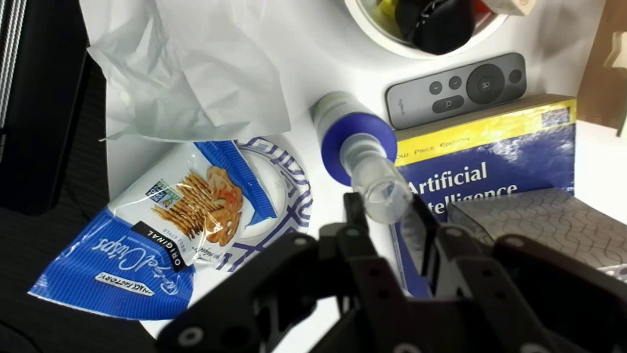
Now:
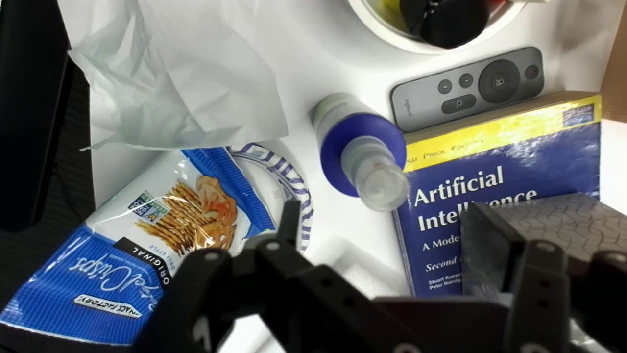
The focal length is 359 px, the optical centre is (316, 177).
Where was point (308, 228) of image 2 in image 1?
[308, 216]
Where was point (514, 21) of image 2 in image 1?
[498, 30]
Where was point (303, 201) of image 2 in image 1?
[304, 191]
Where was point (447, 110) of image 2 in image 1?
[437, 109]
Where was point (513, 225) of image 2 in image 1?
[493, 216]
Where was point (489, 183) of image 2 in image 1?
[473, 178]
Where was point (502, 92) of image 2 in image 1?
[488, 94]
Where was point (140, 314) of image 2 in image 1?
[152, 292]
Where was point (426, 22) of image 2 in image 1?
[418, 31]
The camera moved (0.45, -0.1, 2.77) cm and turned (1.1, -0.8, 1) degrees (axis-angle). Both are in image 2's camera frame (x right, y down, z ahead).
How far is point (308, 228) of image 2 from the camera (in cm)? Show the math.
Same point in image 1: (308, 216)
Lens distortion: small
Without the rotation = (308, 216) rotated by (-1.1, 0.8, -1) degrees = (314, 223)
Parallax in x = 314 - 308 = 6 px, too small to triangulate
Estimated depth ~ 33.1 cm
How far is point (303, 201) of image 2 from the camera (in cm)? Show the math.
Same point in image 1: (304, 191)
Lens distortion: small
Without the rotation = (304, 191) rotated by (-1.1, 0.8, -1) degrees = (309, 198)
Parallax in x = 309 - 303 = 6 px, too small to triangulate
Estimated depth ~ 31.9 cm
